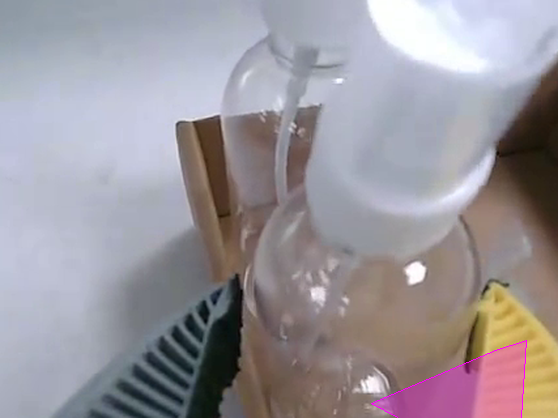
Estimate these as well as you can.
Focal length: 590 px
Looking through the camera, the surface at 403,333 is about 4.3 inches away.
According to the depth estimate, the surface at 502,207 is 10.0 inches from the camera.
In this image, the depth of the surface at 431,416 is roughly 7.8 inches.
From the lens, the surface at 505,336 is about 4.3 inches away.
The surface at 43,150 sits 11.2 inches from the camera.
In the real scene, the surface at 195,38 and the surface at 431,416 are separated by 9.3 inches, point to point.
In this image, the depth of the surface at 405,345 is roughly 4.4 inches.
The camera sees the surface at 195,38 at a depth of 13.2 inches.
